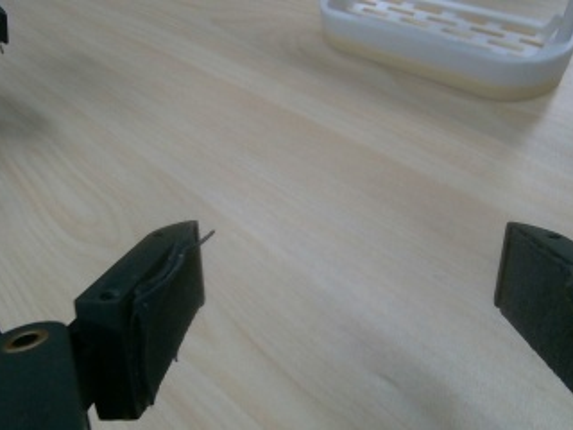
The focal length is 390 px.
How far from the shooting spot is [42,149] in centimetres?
27.5

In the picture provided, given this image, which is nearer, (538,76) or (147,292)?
(147,292)

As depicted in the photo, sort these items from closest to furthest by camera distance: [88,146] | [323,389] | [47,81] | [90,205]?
[323,389]
[90,205]
[88,146]
[47,81]

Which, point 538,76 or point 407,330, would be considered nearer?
point 407,330

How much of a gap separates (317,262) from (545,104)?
15.8 centimetres

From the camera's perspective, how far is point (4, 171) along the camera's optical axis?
0.884 ft

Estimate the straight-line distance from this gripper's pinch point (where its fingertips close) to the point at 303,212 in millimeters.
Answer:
88

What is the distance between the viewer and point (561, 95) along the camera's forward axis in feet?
0.69

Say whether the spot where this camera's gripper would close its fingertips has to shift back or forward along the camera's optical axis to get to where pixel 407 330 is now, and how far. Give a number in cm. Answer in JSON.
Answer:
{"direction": "forward", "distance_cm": 4.2}

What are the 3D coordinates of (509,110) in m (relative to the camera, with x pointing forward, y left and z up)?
(0.211, -0.126, 0.059)

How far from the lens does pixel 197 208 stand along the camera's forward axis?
0.21 m

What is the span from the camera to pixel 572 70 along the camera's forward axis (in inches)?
8.66

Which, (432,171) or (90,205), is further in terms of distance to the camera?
(90,205)

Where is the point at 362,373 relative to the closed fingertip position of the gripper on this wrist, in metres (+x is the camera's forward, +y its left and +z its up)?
(0.037, -0.013, -0.055)

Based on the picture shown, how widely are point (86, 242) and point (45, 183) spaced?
0.07 m

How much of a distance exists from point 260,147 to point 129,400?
0.18 meters

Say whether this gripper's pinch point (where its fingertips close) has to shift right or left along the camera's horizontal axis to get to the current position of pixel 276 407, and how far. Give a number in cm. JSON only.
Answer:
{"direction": "left", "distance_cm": 2.0}

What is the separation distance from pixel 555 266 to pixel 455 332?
0.08m

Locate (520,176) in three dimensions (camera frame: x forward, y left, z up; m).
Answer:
(0.185, -0.116, 0.019)

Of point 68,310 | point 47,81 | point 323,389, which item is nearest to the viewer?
point 323,389

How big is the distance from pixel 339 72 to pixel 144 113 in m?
0.14

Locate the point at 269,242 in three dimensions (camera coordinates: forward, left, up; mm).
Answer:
(192, 8, -14)

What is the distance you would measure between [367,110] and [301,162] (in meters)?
0.06

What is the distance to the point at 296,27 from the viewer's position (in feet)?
1.00

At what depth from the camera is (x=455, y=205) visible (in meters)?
0.18

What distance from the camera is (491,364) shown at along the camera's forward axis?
0.14 metres

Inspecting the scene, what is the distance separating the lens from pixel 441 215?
0.18 metres
